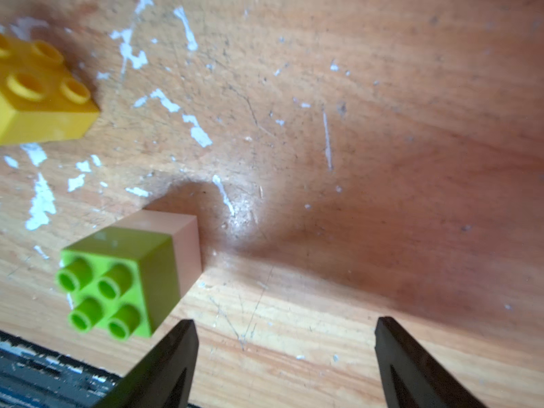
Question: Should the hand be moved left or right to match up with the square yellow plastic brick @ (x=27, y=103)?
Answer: left

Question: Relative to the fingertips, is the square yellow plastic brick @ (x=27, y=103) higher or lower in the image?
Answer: higher

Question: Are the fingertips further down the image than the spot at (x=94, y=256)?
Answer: yes

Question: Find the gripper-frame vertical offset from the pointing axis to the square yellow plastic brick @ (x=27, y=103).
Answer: 3.2 inches up

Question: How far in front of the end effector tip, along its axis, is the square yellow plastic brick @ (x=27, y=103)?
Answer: ~0.9 inches

